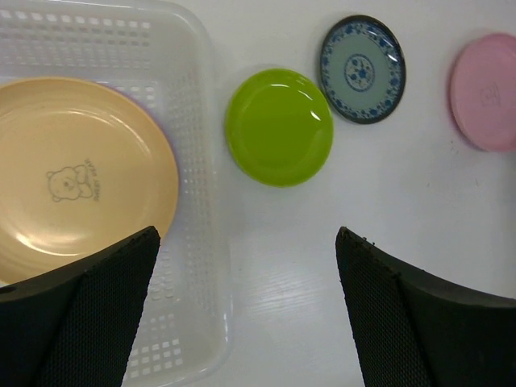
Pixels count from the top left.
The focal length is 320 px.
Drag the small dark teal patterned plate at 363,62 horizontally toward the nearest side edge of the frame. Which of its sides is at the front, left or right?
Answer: Right
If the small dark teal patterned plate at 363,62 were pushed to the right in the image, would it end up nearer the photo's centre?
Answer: No
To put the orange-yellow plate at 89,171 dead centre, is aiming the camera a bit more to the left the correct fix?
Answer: Yes
